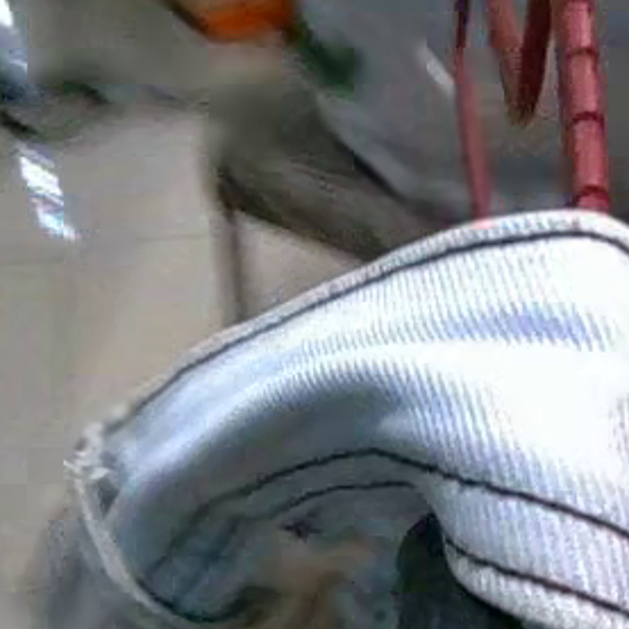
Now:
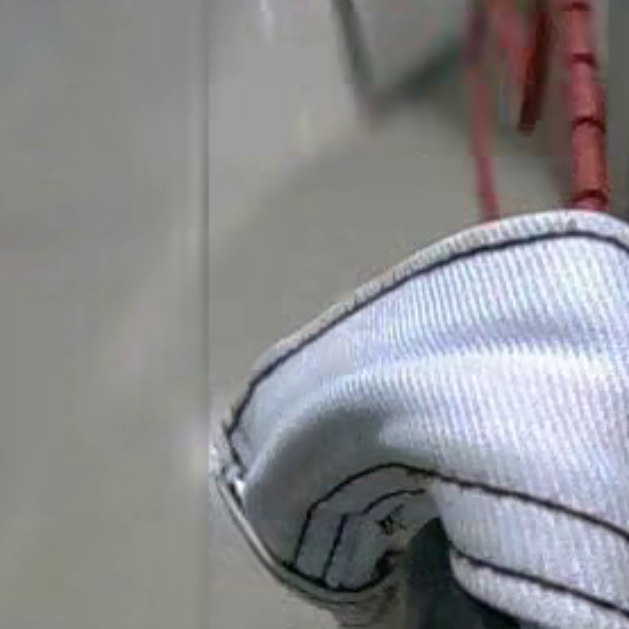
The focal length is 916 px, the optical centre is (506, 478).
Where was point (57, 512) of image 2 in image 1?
out of view
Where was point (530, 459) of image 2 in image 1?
moved
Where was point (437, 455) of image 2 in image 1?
moved
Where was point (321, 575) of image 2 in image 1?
on the gripper
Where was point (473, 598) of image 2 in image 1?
on the gripper
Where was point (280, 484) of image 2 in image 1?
on the gripper
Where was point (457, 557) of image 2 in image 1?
on the gripper
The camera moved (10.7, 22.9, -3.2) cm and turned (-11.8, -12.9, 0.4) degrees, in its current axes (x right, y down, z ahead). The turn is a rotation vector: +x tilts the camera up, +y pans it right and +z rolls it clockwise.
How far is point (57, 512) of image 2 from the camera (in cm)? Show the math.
Same point in image 1: out of view, so can't triangulate
Estimated depth ≈ 83.7 cm
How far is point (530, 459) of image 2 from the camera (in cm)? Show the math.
Same point in image 1: it moved, so can't triangulate
Estimated depth ≈ 6.7 cm
